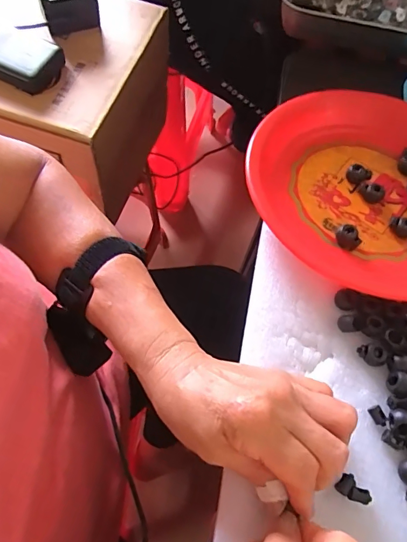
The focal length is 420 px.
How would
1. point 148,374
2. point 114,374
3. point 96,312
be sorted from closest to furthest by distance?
point 148,374
point 96,312
point 114,374

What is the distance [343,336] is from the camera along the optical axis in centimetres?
34.2

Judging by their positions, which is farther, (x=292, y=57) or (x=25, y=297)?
(x=292, y=57)

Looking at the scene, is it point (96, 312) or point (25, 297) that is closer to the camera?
point (25, 297)

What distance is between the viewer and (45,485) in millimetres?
283

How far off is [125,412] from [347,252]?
31.2cm

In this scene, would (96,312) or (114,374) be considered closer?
(96,312)

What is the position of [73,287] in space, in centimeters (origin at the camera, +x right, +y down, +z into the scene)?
(-10.5, 1.3, 33.2)

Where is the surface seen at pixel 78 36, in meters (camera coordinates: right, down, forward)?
(-0.174, -0.326, 0.588)

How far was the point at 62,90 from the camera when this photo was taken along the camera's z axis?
53.7 cm

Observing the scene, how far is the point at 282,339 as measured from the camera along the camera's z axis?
33.5 cm

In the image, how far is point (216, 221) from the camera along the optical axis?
122.9cm

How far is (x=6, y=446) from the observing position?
24.6 centimetres

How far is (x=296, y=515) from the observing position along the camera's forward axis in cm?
26.4

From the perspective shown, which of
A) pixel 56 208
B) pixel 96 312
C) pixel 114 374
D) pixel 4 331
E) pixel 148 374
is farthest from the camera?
pixel 114 374

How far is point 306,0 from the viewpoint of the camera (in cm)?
45.8

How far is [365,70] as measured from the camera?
492 mm

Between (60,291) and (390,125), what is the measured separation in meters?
0.358

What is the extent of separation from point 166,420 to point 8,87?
47.6 centimetres

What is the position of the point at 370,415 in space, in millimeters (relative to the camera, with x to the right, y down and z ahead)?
(122, 106, 315)

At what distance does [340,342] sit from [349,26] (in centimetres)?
34.5

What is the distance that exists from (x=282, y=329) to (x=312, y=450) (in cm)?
10.4

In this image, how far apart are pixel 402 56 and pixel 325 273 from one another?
0.311 meters
